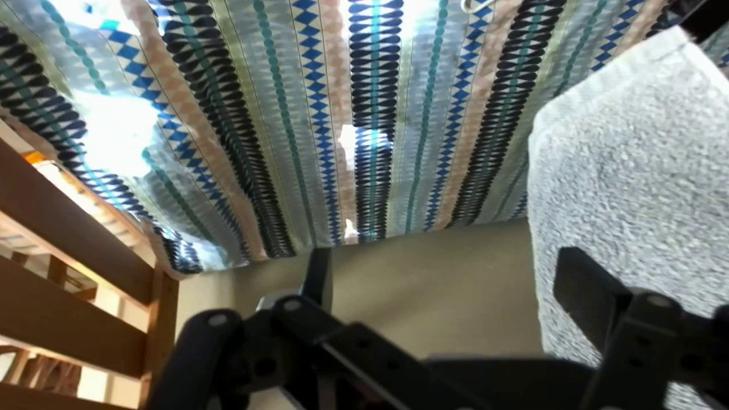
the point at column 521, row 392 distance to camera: 3.4 inches
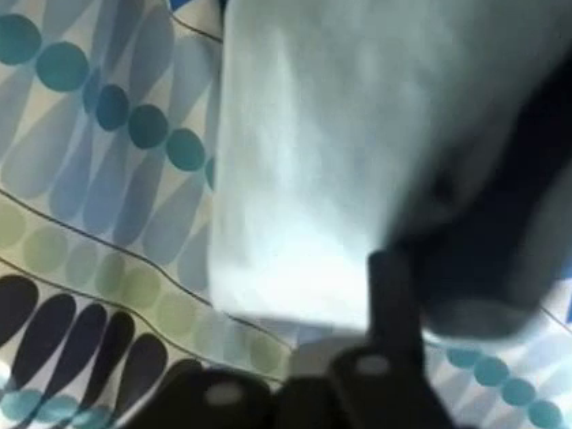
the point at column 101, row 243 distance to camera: 15.1 inches
